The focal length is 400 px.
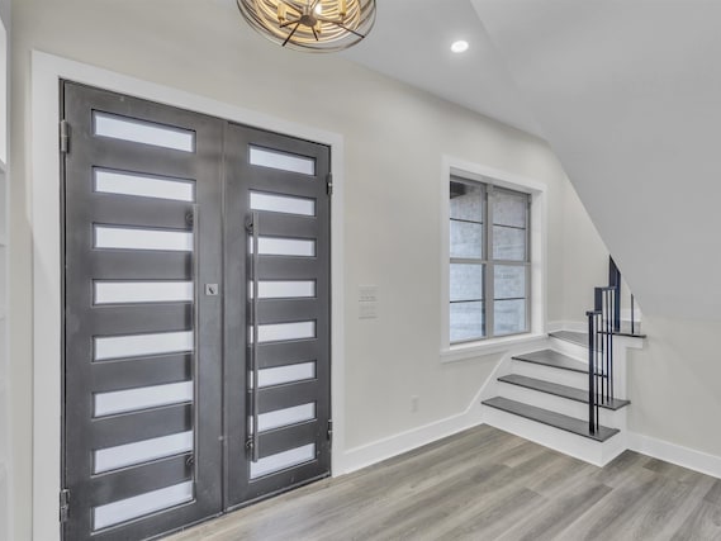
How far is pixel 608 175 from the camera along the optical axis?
7.03ft

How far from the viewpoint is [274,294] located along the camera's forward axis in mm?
2412

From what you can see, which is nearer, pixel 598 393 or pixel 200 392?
pixel 200 392

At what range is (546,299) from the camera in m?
4.19

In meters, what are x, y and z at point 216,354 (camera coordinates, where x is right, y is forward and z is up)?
(-0.78, 2.20, -0.45)

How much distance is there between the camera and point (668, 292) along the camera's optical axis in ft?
8.49

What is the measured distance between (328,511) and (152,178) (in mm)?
2015

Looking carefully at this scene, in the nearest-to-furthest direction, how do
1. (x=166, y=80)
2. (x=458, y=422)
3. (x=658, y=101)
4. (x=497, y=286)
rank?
(x=658, y=101) < (x=166, y=80) < (x=458, y=422) < (x=497, y=286)

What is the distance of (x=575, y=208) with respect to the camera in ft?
14.5

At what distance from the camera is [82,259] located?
6.19 ft

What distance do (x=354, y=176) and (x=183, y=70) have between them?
1153mm

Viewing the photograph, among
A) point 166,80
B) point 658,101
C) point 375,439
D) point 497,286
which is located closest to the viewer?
point 658,101

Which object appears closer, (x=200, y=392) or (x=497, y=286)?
(x=200, y=392)

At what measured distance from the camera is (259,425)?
2359 millimetres

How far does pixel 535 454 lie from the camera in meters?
2.89

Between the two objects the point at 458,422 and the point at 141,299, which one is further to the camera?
the point at 458,422

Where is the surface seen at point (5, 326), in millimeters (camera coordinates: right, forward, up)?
(-1404, 1646, -222)

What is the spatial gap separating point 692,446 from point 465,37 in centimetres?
315

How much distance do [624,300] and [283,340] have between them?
3.81 metres

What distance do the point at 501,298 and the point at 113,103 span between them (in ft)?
11.4

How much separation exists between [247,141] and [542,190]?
3.18 meters

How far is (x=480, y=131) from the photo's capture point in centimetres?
358

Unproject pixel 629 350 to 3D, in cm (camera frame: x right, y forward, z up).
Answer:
(209, 298, -62)
